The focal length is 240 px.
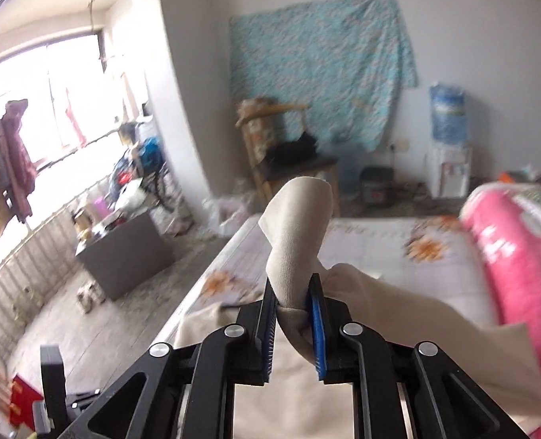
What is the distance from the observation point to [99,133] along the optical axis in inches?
81.06

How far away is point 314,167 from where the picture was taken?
1.153 m

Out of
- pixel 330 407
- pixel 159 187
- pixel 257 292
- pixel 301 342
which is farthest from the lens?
pixel 159 187

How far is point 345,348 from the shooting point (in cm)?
7.0

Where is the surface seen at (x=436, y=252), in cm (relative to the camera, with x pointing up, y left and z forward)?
(-6.2, -31.5, 38.3)

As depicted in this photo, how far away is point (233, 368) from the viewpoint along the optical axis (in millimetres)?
65

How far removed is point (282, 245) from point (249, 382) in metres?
0.064

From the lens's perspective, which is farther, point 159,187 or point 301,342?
point 159,187

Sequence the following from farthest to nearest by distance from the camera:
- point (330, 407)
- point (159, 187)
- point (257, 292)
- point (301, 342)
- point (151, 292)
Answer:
point (159, 187)
point (151, 292)
point (257, 292)
point (330, 407)
point (301, 342)

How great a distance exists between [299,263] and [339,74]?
65.84 inches

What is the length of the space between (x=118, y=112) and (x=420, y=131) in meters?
2.968

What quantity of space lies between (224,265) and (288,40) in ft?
5.227

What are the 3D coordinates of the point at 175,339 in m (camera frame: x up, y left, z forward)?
(-0.209, 0.173, 0.369)

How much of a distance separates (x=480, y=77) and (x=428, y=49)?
0.419 m

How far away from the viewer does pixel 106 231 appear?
1.175 m

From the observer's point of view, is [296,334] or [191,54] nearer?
[296,334]

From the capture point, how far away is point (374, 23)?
1089 millimetres

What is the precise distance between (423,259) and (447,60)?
5.066 ft

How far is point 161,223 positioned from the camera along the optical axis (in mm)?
1897

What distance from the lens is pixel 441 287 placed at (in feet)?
1.037

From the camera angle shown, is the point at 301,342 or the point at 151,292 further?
the point at 151,292

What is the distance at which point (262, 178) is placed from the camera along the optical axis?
1.169m

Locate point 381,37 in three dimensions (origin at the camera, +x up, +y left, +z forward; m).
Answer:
(1.195, -0.682, 1.129)
